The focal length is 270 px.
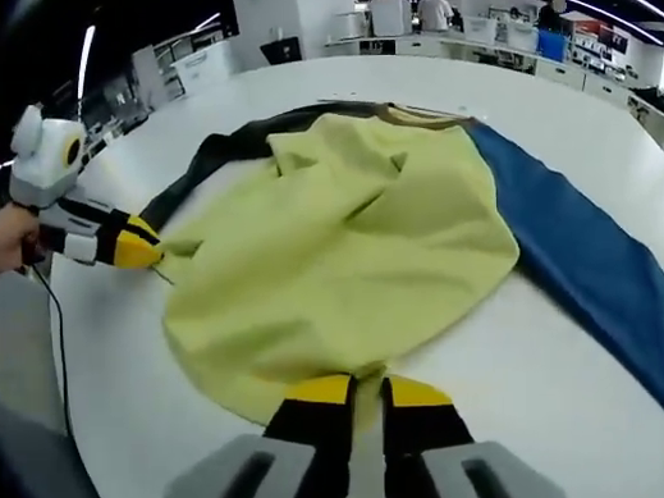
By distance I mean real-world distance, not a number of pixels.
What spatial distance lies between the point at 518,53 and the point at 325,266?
7.223 feet

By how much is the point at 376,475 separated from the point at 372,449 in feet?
0.042

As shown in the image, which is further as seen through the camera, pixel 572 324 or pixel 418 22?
pixel 418 22

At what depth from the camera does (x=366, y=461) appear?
90mm

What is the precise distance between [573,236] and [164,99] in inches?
261.95

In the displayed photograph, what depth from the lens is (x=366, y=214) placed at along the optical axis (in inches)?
6.95

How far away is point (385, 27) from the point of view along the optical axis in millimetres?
1648

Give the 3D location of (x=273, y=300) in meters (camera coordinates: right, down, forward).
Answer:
(-0.035, 0.030, 0.152)

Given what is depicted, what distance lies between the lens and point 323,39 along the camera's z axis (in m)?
2.140

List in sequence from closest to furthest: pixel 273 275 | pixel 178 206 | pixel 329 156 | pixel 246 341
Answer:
pixel 246 341 → pixel 273 275 → pixel 329 156 → pixel 178 206

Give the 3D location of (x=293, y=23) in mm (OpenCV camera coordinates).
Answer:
(-456, -2166, 1913)

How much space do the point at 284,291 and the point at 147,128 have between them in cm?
108.4

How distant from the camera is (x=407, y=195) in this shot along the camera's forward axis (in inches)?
6.58

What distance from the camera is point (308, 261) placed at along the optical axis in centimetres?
16.6

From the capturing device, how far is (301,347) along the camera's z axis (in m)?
0.125

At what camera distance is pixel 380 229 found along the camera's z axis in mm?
173

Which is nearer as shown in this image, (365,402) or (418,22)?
(365,402)

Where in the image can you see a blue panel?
[598, 279]
